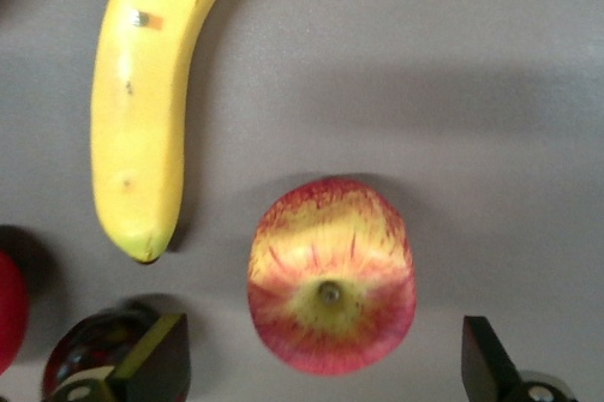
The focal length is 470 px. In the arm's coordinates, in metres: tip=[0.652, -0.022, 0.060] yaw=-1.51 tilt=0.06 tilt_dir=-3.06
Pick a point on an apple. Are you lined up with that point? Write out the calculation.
Apple: pixel (330, 283)
Going straight down, the gripper lands at: (326, 333)
Error right in the picture ≈ 0.002 m
Error up in the picture ≈ 0.018 m
Picture right, in the arm's axes = (cos(yaw), sin(yaw)) = (cos(-1.51), sin(-1.51)) = (0.061, -0.998)
Picture up, in the arm's axes = (-sin(yaw), cos(yaw)) = (0.998, 0.061)
Move = error right × picture right + error up × picture up = 0.002 × (0.061, -0.998) + 0.018 × (0.998, 0.061) = (0.018, -0.001) m
New position = tip + move = (0.652, -0.022) + (0.018, -0.001) = (0.670, -0.023) m
Length of the move = √(0.018² + (-0.001)²) = 0.018 m
Lined up (within 0.02 m)? 0.018 < 0.02, so yes
